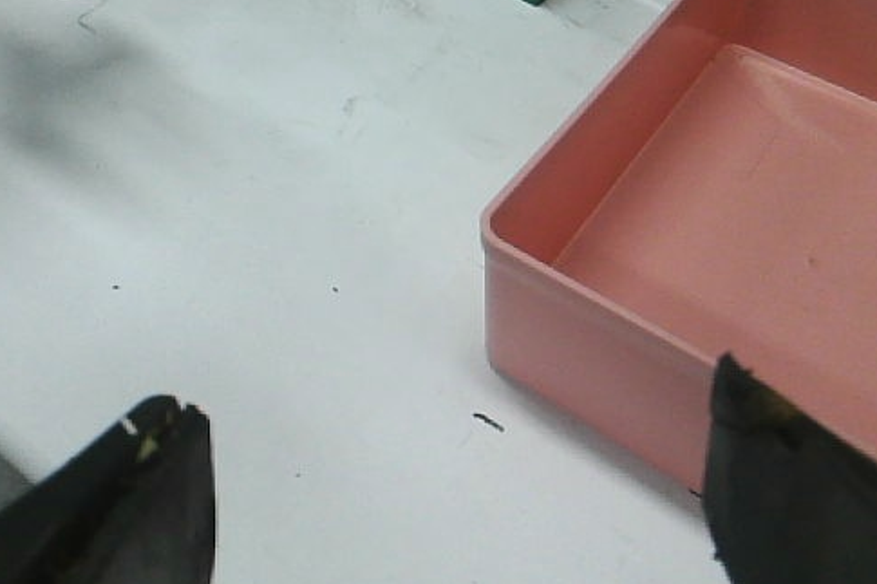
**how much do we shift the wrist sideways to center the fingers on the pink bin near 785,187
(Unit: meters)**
right: 0.193 metres

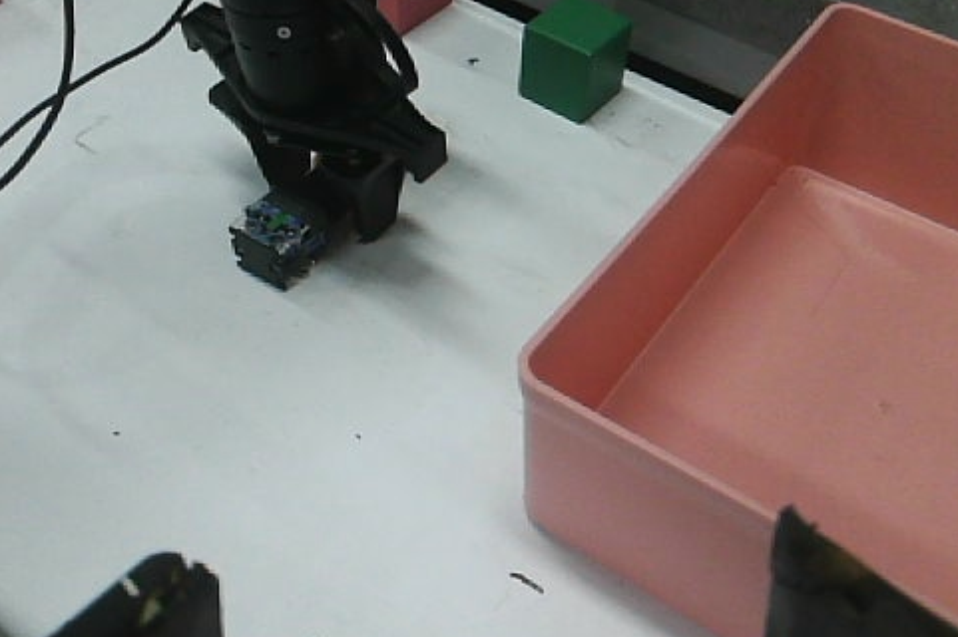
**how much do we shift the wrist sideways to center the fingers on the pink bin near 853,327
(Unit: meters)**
right: 0.191 metres

